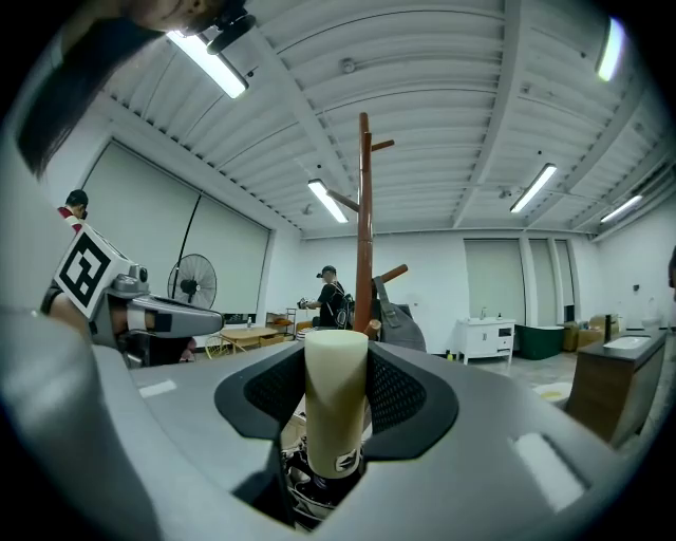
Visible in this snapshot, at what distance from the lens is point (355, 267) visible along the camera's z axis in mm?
3581

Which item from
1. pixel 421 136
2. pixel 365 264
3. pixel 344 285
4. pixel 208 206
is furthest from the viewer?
pixel 344 285

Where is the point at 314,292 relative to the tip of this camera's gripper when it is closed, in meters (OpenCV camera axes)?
(-0.581, 0.628, 3.713)

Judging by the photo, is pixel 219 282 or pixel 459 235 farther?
pixel 459 235

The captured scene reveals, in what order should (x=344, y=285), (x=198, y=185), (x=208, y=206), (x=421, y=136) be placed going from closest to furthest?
(x=421, y=136) → (x=198, y=185) → (x=208, y=206) → (x=344, y=285)

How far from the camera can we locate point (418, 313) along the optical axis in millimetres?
2828

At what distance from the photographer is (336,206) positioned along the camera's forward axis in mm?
2344

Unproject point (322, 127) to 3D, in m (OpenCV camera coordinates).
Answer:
(-0.170, -1.496, 1.417)

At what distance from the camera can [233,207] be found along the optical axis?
2.542m

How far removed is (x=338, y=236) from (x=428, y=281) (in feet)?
7.311

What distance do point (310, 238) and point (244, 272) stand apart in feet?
6.045

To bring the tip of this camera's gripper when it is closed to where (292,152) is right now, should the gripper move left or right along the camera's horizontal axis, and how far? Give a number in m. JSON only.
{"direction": "left", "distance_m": 0.591}

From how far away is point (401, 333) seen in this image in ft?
0.804

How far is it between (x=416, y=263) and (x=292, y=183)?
2.790 metres

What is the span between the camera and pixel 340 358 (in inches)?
3.19

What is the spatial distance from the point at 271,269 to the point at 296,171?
2059 mm

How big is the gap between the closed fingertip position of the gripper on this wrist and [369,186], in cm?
34.8

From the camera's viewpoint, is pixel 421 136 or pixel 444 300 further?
pixel 444 300

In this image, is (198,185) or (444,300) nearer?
(198,185)

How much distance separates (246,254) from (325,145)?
96.49 inches

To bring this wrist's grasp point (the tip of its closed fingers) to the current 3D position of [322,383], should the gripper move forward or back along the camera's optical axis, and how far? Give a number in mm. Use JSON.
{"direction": "back", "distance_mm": 28}

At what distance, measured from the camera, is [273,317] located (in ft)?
10.335

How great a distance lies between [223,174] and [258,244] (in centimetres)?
153.2

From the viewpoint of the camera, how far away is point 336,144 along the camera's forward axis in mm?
1639

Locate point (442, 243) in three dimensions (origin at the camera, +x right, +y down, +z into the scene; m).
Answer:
(2.156, -0.431, 2.955)

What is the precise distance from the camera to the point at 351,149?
1.691m

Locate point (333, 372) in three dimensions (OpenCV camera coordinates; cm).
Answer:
(-0.3, 6.0, 7.9)
